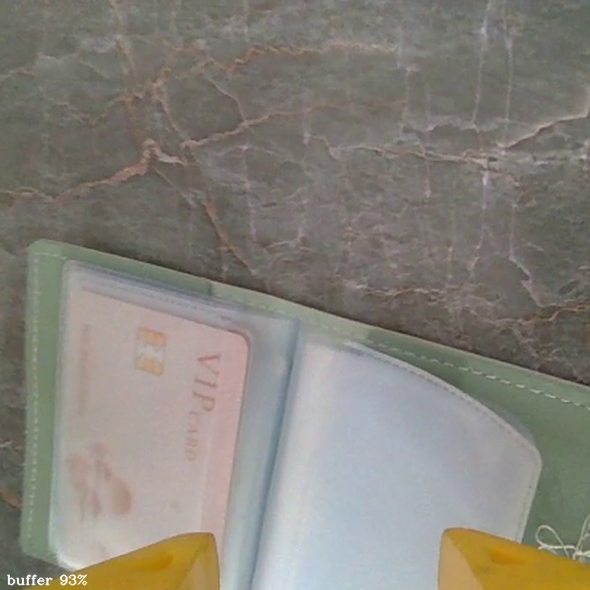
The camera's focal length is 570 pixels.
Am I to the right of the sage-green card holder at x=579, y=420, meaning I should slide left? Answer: No
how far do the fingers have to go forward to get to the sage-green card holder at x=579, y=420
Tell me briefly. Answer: 3 cm forward.
